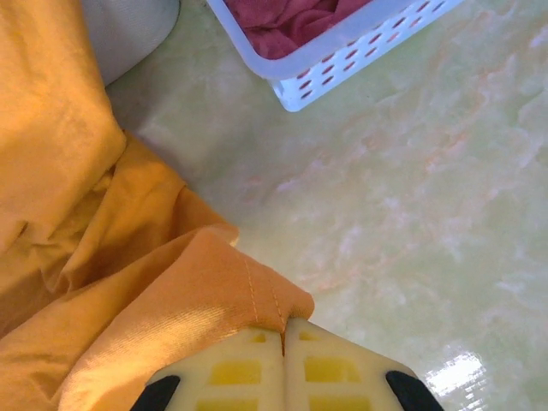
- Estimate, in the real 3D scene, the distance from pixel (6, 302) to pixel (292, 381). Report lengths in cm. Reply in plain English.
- Estimated: 23.3 centimetres.
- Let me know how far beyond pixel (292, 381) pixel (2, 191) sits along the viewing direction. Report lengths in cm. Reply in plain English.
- The gap is 12.8 centimetres.
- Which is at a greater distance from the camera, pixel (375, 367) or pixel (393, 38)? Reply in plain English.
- Pixel (393, 38).
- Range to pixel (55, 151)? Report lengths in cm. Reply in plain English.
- Around 18.5 centimetres.
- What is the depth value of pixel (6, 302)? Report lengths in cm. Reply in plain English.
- About 21.1 centimetres.
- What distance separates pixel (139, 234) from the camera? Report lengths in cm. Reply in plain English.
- Roughly 21.4 centimetres.
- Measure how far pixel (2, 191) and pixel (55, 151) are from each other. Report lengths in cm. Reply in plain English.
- Looks like 4.0 centimetres.
